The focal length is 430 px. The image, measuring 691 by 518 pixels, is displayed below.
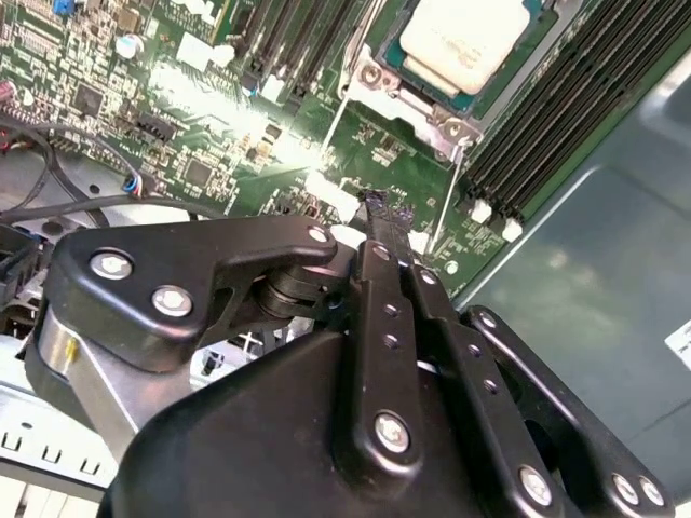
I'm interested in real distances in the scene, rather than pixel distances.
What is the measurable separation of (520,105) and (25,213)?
0.244 m

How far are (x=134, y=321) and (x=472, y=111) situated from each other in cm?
18.0

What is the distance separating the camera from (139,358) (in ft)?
0.221

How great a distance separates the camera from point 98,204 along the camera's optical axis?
0.211m

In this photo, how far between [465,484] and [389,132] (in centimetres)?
16.9

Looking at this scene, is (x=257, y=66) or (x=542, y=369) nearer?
(x=542, y=369)

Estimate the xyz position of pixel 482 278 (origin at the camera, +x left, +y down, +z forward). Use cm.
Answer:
(-7.9, 1.3, 24.6)

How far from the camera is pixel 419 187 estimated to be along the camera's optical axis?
222 mm

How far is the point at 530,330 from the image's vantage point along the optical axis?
7.77 inches

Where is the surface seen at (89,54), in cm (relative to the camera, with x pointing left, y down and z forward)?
(11.4, -9.0, 18.9)

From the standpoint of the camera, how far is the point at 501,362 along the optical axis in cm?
11.0

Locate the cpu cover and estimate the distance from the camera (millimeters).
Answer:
(416, 106), 193 millimeters

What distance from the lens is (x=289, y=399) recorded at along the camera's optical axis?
6.8cm

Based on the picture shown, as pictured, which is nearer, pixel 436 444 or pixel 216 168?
pixel 436 444

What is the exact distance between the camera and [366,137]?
0.683ft

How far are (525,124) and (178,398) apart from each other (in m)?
0.195

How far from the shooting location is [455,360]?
90 mm
